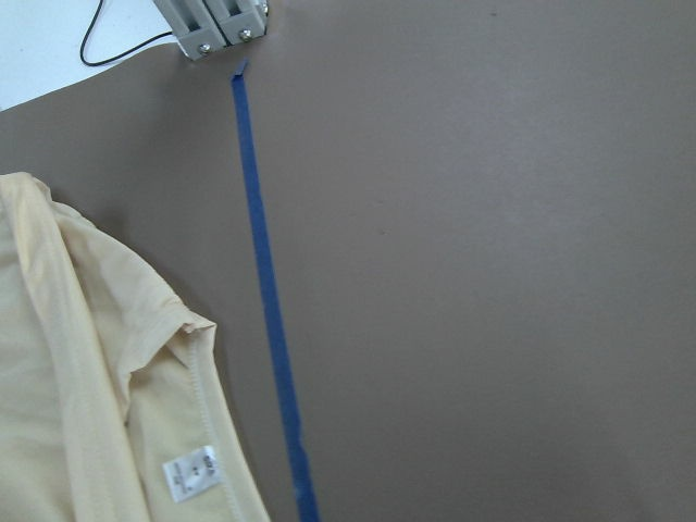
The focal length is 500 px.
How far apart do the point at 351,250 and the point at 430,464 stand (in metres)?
0.12

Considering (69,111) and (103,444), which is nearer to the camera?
(103,444)

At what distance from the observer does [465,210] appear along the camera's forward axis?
28.8cm

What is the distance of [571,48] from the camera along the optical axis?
31.4 cm

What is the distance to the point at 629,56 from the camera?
302 mm

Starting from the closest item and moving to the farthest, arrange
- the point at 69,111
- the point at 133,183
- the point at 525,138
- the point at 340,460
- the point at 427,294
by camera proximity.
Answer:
the point at 340,460 < the point at 427,294 < the point at 525,138 < the point at 133,183 < the point at 69,111

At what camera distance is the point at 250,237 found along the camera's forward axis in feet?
1.04

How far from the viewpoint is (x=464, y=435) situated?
0.24 meters

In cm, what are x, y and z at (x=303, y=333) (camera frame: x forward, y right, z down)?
(28.2, -2.5, 4.2)

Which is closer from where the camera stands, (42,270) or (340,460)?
(340,460)

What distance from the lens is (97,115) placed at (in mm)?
392

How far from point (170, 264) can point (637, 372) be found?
270 mm

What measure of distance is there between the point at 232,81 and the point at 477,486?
310 mm

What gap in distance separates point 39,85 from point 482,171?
0.56 m

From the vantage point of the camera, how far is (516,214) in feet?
0.92

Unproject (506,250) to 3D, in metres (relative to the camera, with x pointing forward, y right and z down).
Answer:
(0.273, 0.085, -0.005)

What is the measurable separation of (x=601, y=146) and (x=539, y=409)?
0.498 ft

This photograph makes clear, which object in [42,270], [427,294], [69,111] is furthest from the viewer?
[69,111]

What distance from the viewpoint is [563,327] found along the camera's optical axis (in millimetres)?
251

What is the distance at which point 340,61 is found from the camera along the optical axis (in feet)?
1.16

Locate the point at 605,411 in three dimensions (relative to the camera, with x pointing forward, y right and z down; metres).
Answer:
(0.232, 0.118, 0.070)

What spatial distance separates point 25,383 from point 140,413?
87mm

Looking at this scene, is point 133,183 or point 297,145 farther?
point 133,183
